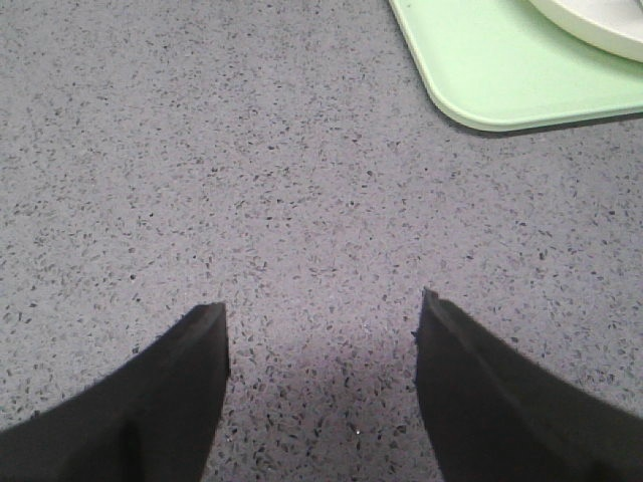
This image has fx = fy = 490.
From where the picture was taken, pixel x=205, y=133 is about 26.0 cm away.
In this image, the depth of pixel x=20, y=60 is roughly 28.6 cm.
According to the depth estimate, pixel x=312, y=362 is 19.7 cm from the camera.
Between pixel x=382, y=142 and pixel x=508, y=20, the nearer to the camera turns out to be pixel x=382, y=142.
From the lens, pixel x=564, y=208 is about 24.0 cm away.
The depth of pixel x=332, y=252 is 22.4 cm.
